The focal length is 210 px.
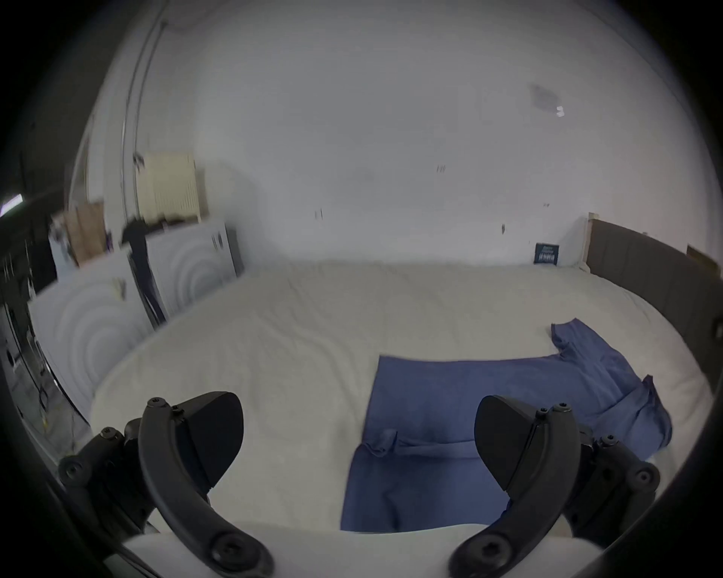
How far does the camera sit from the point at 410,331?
50.9 cm

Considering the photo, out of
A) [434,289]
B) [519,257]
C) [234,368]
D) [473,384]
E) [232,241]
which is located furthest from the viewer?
[232,241]

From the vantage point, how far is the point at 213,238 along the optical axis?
1018 millimetres

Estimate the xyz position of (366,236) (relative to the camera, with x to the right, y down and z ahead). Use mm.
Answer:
(24, -279, 1091)

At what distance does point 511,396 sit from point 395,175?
993mm

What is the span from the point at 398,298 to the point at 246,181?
1.162 meters

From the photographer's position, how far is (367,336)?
1.640 feet

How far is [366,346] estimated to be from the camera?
0.470 metres

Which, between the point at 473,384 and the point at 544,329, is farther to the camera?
the point at 544,329

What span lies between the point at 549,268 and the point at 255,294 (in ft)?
4.606

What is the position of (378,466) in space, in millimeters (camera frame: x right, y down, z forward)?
(22, 237, 225)

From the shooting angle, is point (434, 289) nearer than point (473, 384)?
No

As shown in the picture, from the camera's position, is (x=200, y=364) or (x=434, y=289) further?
(x=434, y=289)

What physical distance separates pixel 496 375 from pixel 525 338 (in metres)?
0.169

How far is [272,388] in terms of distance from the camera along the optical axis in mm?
364

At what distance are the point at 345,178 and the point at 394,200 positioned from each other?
0.277 metres

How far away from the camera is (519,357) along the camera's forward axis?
369 millimetres

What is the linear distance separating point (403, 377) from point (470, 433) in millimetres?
159

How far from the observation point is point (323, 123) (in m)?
0.882

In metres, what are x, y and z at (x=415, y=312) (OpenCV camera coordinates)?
(0.152, 0.062, 0.591)

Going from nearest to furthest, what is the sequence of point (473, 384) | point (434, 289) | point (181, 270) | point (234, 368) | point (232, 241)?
point (473, 384) → point (234, 368) → point (434, 289) → point (181, 270) → point (232, 241)

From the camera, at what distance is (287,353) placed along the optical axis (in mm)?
458

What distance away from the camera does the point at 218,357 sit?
0.442 meters
